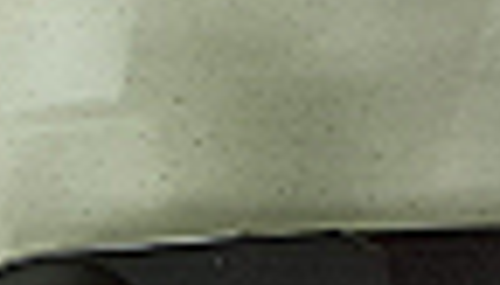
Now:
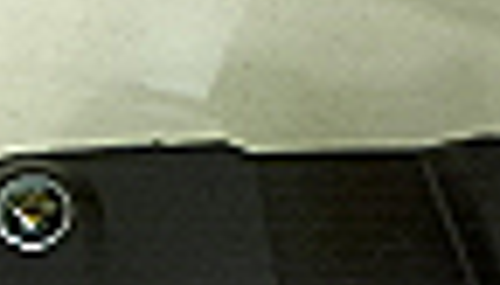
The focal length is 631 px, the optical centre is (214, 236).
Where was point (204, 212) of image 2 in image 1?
out of view
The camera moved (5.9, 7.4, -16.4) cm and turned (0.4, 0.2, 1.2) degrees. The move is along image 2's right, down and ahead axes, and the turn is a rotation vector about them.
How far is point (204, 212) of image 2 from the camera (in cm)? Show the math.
In image 1: out of view, so can't triangulate
Depth by eye ≈ 47.7 cm
